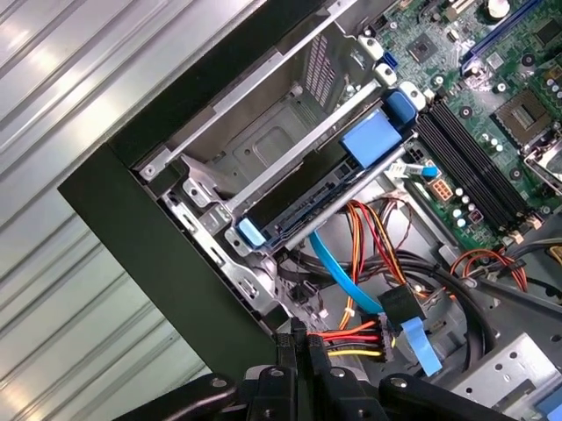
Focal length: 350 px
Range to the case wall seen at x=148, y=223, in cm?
17.6 centimetres
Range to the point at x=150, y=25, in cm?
34.7 centimetres
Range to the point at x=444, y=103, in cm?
32.0 centimetres
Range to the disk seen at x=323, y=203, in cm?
20.1 centimetres
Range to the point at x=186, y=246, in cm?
17.5 centimetres
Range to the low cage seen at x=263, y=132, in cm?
34.3 centimetres
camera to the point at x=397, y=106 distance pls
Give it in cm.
18.3 centimetres
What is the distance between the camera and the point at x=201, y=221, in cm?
18.4 centimetres
